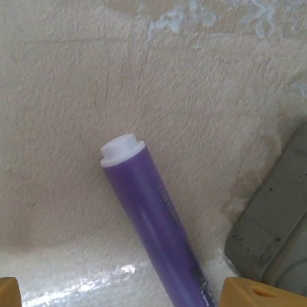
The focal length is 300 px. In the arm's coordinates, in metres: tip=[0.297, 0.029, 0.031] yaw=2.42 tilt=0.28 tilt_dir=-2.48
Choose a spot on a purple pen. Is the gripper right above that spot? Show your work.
Purple pen: at (159, 223)
Going straight down, the gripper lands at: (122, 267)
Gap right in the picture ≈ 0.011 m
Gap up in the picture ≈ 0.022 m
Picture right, in the arm's axes = (cos(yaw), sin(yaw)) = (cos(2.42), sin(2.42)) = (-0.751, 0.661)
Picture up, in the arm's axes = (-sin(yaw), cos(yaw)) = (-0.661, -0.751)
Move = gap right × picture right + gap up × picture up = 0.011 × (-0.751, 0.661) + 0.022 × (-0.661, -0.751) = (-0.023, -0.009) m
Target = tip + move = (0.297, 0.029) + (-0.023, -0.009) = (0.274, 0.020) m
Distance to move = √((-0.023)² + (-0.009)²) = 0.025 m
Lined up (within 0.02 m)? 0.025 ≥ 0.02, so no
